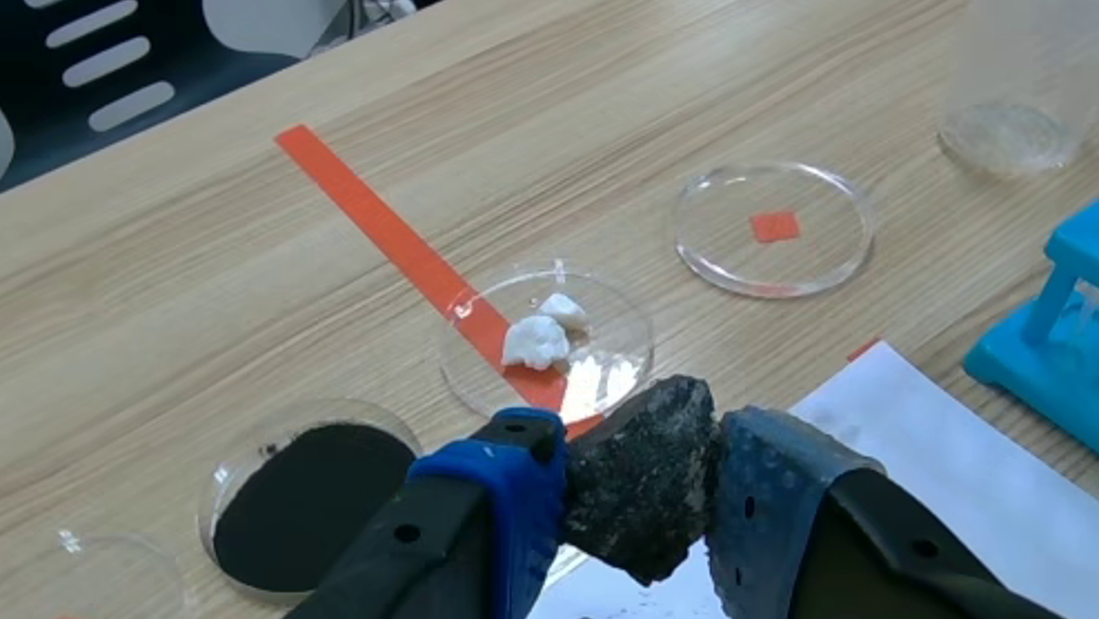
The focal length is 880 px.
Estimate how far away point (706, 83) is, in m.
0.484
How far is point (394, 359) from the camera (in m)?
0.378
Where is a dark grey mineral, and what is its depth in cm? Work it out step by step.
Location: (641, 466)
Endpoints: (569, 470), (713, 484)
Span in pixels = sqrt((713 - 569)**2 + (484 - 470)**2) = 145 px
Physical span ~ 2.5 cm
Distance = focal length * physical span / span in pixels = 880 * 2.5 / 145 = 15.2 cm
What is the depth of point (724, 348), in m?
0.367
